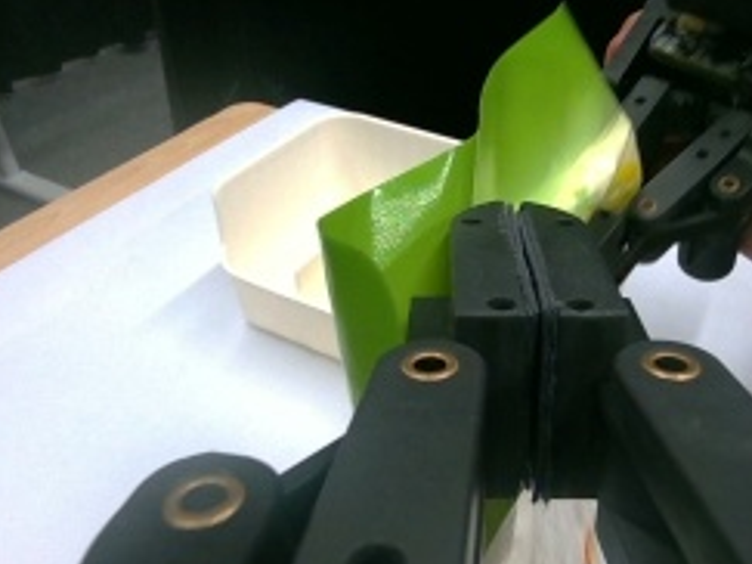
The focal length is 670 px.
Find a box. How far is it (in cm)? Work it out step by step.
Location: (348, 150)
Opposite edges: (249, 322), (363, 116)
Span in the image = √((363 - 249)² + (322 - 116)²) = 235 px
True span ≈ 16.0 cm
Distance = focal length × true span / span in the image = 670 × 16.0 / 235 = 45.6 cm
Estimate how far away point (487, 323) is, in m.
0.083
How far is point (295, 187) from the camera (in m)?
0.449
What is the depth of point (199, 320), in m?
0.431
